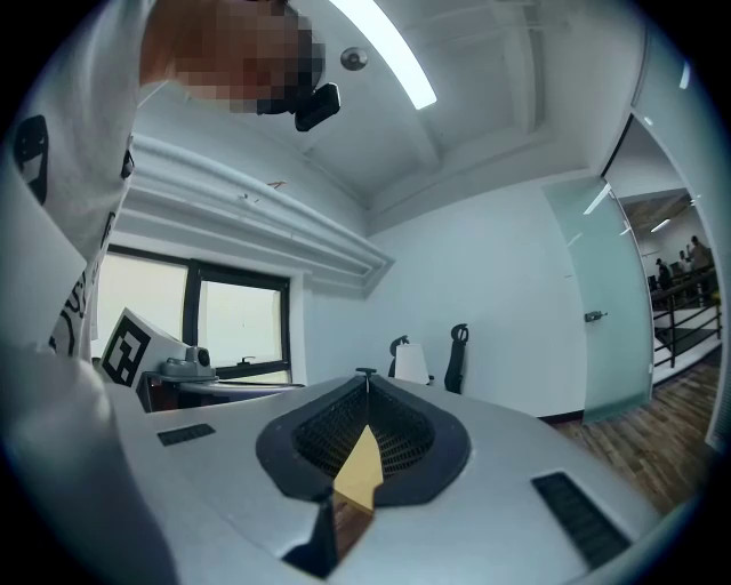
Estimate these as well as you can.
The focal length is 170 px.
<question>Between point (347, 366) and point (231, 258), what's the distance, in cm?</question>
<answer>159.0 cm</answer>
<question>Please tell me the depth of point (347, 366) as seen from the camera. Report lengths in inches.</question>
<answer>74.3 in</answer>
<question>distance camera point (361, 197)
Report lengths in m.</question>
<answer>2.546 m</answer>
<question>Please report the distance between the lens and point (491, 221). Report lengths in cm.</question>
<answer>150.8 cm</answer>
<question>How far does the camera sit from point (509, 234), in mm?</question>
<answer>1387 mm</answer>
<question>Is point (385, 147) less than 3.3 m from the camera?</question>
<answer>Yes</answer>
